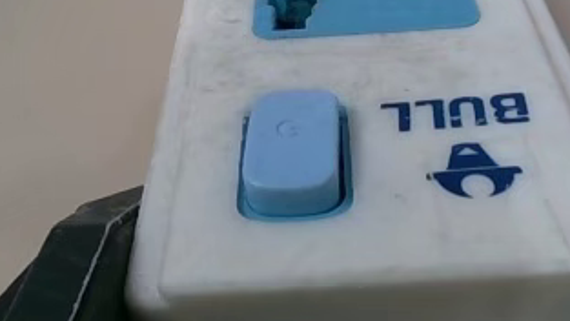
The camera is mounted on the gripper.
Edge to edge, the small blue switch spans 0.01 m.
